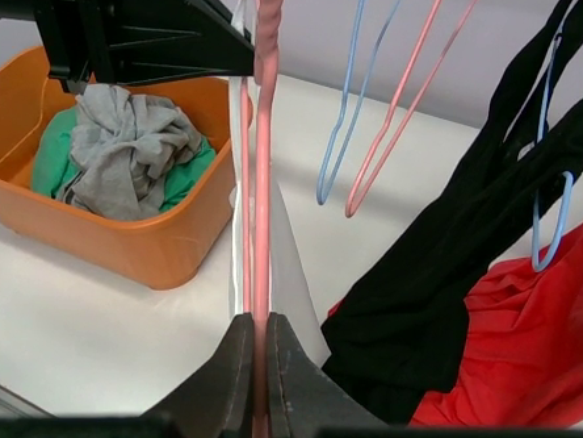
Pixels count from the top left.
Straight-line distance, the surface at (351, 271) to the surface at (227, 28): 48.4 centimetres.
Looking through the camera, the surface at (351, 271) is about 70.4 centimetres away.
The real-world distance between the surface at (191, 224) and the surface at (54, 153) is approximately 27.3 centimetres.
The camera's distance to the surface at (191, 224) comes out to 59.9 centimetres.
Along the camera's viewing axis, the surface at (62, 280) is 69.0 centimetres out.
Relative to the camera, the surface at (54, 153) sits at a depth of 72.4 centimetres.
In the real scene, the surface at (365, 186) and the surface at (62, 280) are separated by 45.6 centimetres, point to point.
